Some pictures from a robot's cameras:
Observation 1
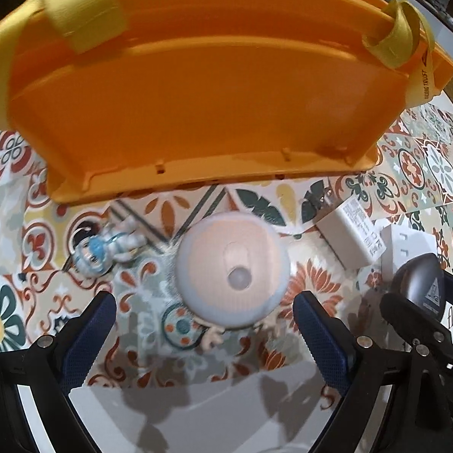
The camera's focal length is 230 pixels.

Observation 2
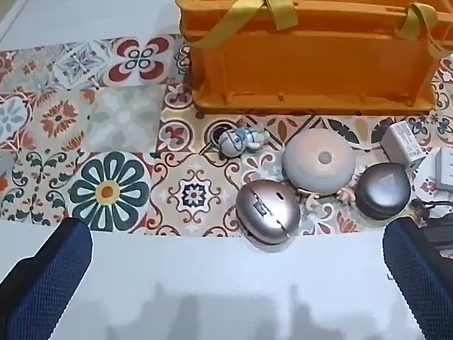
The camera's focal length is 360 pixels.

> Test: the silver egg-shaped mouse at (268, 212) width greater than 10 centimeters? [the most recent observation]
No
